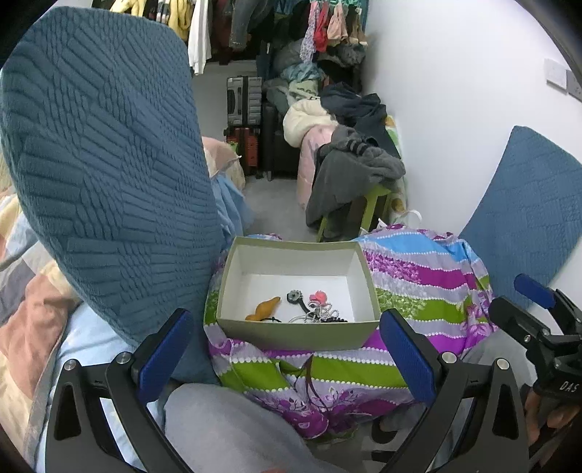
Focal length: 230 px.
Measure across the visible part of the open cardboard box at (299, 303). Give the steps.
Real span: about 19.7 cm
Opposite edges: (297, 350), (302, 242)
Span in pixels = sqrt((302 - 297)^2 + (350 - 242)^2) = 108 px
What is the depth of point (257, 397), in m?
0.265
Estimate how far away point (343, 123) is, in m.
1.103
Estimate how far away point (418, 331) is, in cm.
38.9
